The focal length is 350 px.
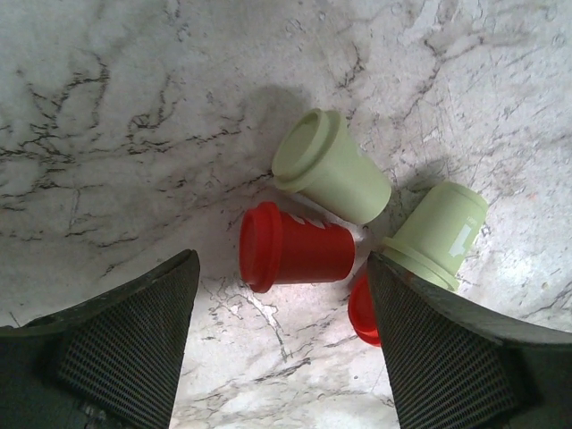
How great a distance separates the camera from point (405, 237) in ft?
0.481

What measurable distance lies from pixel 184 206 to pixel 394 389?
10.7cm

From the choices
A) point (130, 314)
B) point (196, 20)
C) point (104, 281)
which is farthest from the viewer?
point (104, 281)

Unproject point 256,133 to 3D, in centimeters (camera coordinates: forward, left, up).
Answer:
(14.7, 1.2, 3.5)

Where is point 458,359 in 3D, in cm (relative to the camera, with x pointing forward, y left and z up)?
(7.2, -3.6, -3.0)

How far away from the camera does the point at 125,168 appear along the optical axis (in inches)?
5.67

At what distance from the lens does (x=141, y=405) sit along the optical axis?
91 mm

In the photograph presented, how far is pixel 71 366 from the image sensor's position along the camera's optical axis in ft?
0.198

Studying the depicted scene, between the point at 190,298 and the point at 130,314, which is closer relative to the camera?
the point at 130,314

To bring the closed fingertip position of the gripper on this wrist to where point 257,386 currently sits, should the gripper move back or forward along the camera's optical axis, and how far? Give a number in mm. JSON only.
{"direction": "forward", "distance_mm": 31}

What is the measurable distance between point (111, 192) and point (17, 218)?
0.040 meters

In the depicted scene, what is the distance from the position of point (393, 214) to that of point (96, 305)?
0.421ft

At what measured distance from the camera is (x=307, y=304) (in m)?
0.172

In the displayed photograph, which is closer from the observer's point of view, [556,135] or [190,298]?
[190,298]

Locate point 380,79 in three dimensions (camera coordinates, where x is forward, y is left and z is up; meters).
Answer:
(0.148, -0.040, 0.058)

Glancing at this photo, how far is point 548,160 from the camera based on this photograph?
0.554 ft

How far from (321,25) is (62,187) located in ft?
0.408

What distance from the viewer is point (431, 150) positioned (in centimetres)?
16.0

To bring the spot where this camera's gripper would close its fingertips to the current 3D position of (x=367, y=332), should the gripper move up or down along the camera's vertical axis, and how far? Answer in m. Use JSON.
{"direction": "down", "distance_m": 0.032}

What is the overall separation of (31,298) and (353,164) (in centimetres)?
15.0

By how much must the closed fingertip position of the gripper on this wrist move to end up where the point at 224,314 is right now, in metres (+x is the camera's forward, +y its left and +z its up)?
(0.018, 0.023, -0.029)

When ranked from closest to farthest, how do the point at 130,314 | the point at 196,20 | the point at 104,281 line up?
the point at 130,314 < the point at 196,20 < the point at 104,281

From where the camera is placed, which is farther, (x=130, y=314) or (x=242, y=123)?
(x=242, y=123)

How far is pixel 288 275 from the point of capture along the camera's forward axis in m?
0.135

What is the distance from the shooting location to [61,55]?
0.130 m

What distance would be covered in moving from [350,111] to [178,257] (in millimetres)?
93

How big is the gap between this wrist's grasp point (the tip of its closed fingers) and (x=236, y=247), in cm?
1.9
